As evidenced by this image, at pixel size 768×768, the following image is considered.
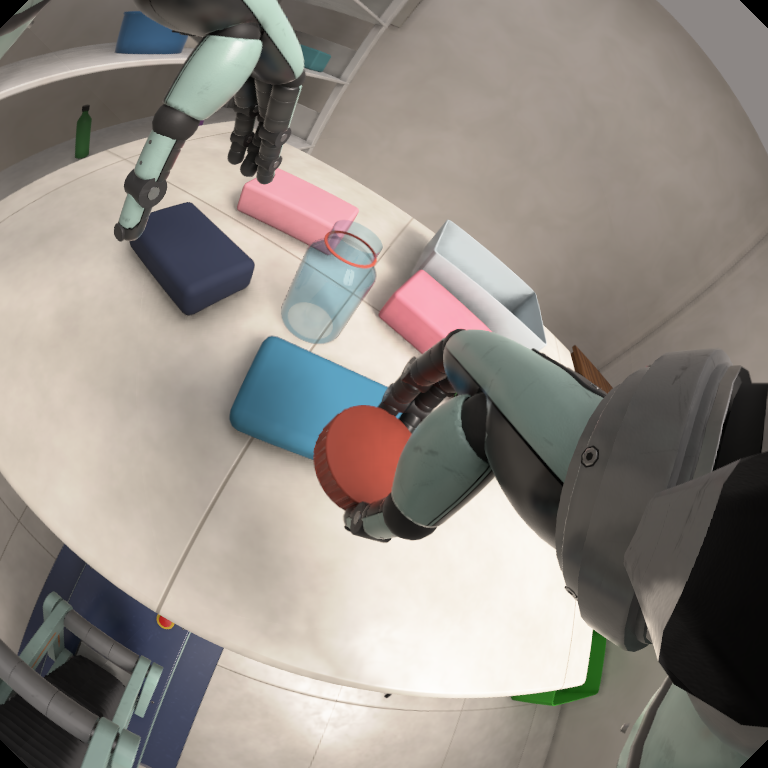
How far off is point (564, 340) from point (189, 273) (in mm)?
2785

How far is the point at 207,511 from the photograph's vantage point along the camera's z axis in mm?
240

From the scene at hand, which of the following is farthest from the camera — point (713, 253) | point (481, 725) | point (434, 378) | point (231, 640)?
point (713, 253)

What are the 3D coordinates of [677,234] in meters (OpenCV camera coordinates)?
(2.176, -1.108, 1.420)

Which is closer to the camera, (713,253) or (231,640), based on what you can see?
(231,640)

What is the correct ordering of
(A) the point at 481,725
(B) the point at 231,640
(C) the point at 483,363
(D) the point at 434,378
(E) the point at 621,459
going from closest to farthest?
(E) the point at 621,459
(C) the point at 483,363
(D) the point at 434,378
(B) the point at 231,640
(A) the point at 481,725

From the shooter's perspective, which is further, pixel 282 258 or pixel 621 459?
pixel 282 258

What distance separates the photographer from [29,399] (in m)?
0.17

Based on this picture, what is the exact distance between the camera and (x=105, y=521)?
179mm

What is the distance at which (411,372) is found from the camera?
17.3cm

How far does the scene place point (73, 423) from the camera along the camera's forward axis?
0.645 ft

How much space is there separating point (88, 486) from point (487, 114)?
7.830ft

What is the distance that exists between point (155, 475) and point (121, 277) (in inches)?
10.35

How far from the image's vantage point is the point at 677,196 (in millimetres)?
1241

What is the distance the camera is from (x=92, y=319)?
24.8cm

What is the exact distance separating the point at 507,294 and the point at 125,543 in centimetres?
88.5

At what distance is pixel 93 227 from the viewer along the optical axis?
288 mm

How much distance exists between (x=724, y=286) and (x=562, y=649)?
288.8 centimetres

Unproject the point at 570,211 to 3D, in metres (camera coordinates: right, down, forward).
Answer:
(1.295, -1.198, 1.696)

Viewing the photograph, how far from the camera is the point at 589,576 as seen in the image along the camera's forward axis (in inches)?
1.45

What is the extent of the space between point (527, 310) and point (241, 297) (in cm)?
65.7

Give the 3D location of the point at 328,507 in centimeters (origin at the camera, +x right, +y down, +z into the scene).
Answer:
(-5.7, 12.7, 30.4)

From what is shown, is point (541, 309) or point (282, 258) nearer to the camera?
point (282, 258)
